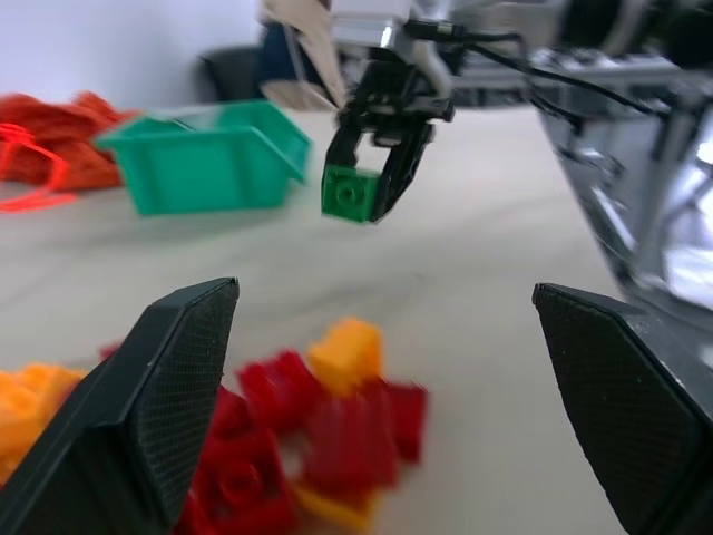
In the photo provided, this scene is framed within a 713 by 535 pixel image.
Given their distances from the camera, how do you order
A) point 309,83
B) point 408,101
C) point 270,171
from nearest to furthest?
point 408,101 < point 270,171 < point 309,83

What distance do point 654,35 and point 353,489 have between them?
0.352 meters

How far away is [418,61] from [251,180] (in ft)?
0.669

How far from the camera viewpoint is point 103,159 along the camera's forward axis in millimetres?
500

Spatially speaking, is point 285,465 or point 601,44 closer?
point 285,465

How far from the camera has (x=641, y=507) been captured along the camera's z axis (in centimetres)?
6.6

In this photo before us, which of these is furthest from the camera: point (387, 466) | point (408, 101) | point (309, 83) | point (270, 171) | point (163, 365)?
point (309, 83)

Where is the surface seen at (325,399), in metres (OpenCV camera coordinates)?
(-0.013, 0.056, 0.189)

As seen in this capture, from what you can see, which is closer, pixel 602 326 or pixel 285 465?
pixel 602 326

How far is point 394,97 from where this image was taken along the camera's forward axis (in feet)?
0.899

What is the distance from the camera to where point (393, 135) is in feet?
0.949

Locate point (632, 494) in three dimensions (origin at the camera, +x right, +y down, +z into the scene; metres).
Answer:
(0.043, 0.035, 0.068)

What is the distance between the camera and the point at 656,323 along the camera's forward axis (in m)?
0.073

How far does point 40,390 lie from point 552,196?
410mm

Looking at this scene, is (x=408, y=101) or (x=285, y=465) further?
(x=408, y=101)

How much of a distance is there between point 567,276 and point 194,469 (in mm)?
279

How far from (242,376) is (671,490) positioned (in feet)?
0.547

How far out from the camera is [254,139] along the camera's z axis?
1.270ft

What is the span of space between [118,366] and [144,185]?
1.309ft

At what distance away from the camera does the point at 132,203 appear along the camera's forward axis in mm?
475

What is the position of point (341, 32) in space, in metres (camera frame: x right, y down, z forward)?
(-0.008, -0.127, 0.234)

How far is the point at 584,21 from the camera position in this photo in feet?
0.958

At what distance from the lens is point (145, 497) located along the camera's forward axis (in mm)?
61
